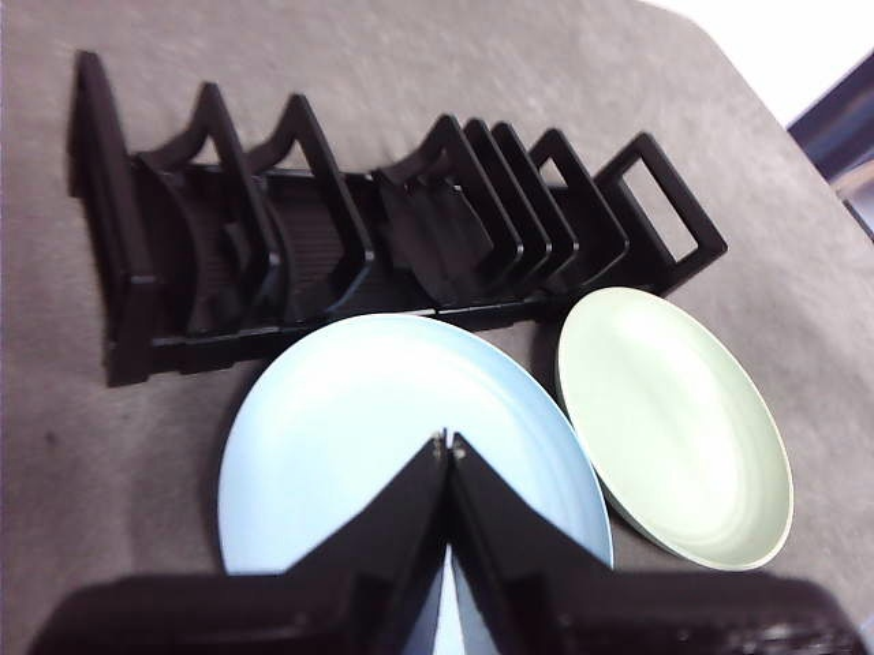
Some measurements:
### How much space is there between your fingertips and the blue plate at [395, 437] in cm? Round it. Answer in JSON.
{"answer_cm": 20}

